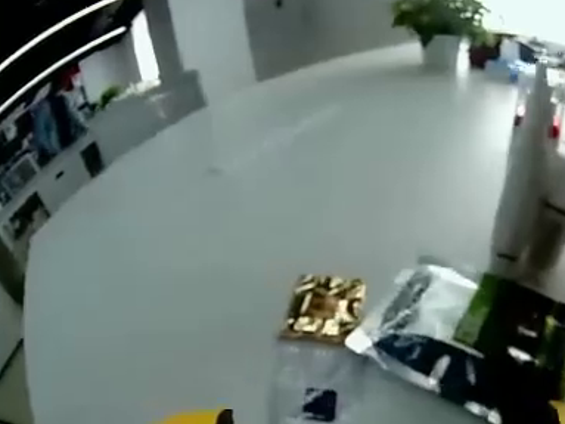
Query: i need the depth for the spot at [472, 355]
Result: About 16.3 cm
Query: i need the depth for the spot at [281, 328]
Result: About 23.6 cm
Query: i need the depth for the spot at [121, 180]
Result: About 69.7 cm
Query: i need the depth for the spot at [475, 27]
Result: About 78.3 cm
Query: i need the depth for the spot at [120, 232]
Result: About 47.4 cm
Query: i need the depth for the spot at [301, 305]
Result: About 24.8 cm
